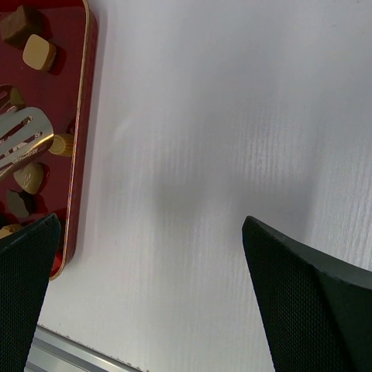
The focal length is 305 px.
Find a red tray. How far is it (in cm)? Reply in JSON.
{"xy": [81, 116], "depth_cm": 23.4}
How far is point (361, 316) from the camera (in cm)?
6.4
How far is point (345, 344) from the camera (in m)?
0.070
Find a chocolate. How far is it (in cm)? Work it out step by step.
Pixel: (31, 177)
Endpoints: (20, 186), (43, 172)
Size in the image = √((43 - 20)² + (186 - 172)²) = 27 px
Real size ≈ 2.4 cm
Distance from the camera = focal length × real size / size in the image = 305 × 2.4 / 27 = 27.1 cm
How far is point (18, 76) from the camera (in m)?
0.276
